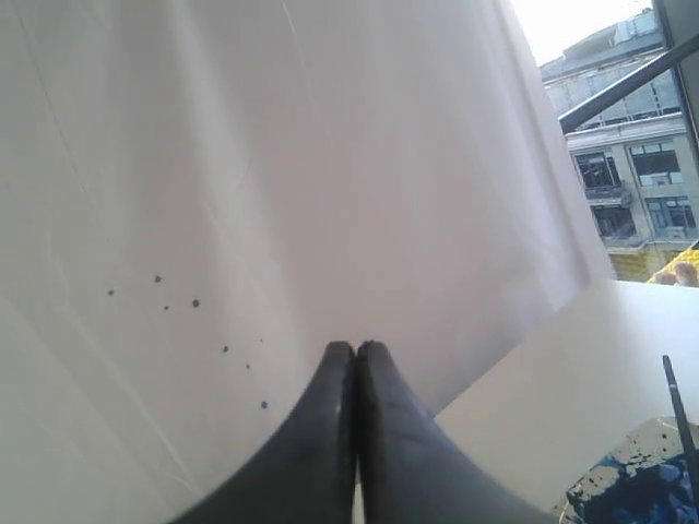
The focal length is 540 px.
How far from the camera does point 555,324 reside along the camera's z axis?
975 mm

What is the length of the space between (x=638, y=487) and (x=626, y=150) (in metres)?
2.692

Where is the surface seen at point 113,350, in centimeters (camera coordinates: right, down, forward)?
(-28.0, 13.5, 64.6)

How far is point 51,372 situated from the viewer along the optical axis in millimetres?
602

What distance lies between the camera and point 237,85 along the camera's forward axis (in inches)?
29.51

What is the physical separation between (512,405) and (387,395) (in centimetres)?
78.6

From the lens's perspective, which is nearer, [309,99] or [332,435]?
[332,435]

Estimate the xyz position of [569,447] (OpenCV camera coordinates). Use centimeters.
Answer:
(27.5, 26.0, 67.4)

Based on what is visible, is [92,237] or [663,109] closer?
[92,237]

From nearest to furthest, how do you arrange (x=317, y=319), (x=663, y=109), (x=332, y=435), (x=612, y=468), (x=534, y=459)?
(x=332, y=435)
(x=612, y=468)
(x=534, y=459)
(x=317, y=319)
(x=663, y=109)

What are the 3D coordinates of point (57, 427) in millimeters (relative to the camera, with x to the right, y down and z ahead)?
(-321, 210, 600)

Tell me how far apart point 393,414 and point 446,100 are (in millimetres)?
898

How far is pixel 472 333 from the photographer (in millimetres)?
939

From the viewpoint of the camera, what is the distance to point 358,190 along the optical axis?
2.755 feet

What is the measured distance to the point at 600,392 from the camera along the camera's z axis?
744 millimetres

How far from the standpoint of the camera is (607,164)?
2.967 meters

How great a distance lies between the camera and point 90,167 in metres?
0.648

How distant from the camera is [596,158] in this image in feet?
9.864

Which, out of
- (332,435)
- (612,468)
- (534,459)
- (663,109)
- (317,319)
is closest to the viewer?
(332,435)

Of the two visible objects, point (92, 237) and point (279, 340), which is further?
point (279, 340)

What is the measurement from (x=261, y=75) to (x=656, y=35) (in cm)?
225.4

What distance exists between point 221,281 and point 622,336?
61.6cm

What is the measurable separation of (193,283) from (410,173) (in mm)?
393
